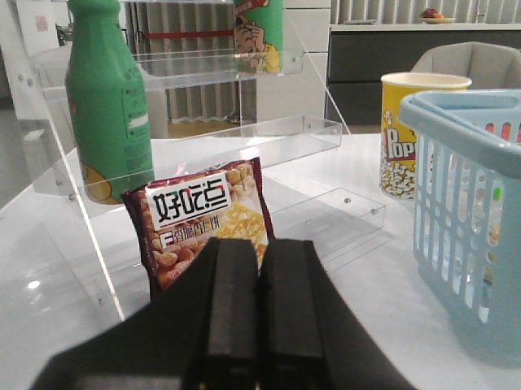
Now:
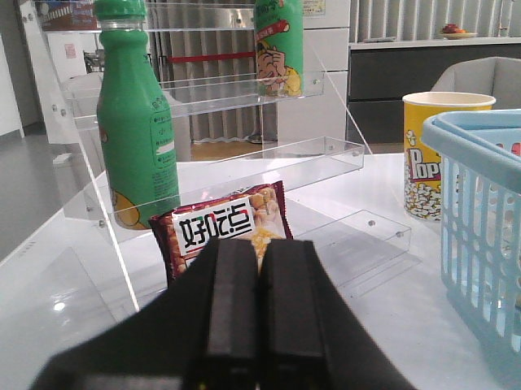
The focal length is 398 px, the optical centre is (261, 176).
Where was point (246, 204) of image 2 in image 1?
[222, 179]
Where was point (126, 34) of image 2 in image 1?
[96, 1]
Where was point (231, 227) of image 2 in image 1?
[207, 203]
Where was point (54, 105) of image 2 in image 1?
[21, 75]
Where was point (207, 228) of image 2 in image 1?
[182, 203]
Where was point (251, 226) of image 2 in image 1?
[228, 201]
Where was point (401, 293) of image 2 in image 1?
[374, 269]
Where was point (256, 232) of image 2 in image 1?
[232, 208]
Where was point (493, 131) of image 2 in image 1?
[468, 110]
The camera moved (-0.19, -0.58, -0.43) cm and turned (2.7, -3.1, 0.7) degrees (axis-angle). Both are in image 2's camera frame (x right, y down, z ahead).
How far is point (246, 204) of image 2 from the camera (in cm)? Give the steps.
In image 1: (222, 179)
Lens distortion: small
Without the rotation = (222, 179) rotated by (-2.7, 3.1, -0.7) degrees = (244, 198)
Disparity in y = 198 − 204 = -6 px, too small to triangulate
Depth ≈ 38.9 cm
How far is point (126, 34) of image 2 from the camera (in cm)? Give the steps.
In image 1: (96, 1)
Lens distortion: small
Without the rotation = (96, 1) rotated by (-2.7, 3.1, -0.7) degrees = (122, 28)
Disparity in y = 28 − 34 = -6 px, too small to triangulate
Depth ≈ 33.5 cm
